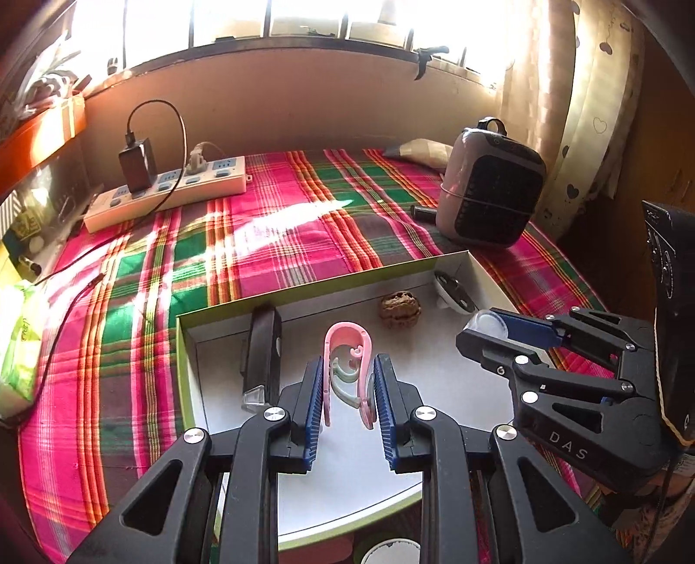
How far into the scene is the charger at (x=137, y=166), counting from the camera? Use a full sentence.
From the lens, the charger at (x=137, y=166) is about 0.235 meters away.
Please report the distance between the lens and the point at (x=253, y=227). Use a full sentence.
The point at (x=253, y=227) appears at a camera distance of 0.261 meters.
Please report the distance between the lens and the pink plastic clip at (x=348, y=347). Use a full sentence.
The depth of the pink plastic clip at (x=348, y=347) is 0.121 meters.
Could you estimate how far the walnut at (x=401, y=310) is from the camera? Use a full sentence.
The z-distance from the camera to the walnut at (x=401, y=310) is 0.186 meters.
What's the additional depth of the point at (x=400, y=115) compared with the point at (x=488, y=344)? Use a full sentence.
In this image, the point at (x=400, y=115) is behind the point at (x=488, y=344) by roughly 0.326 meters.
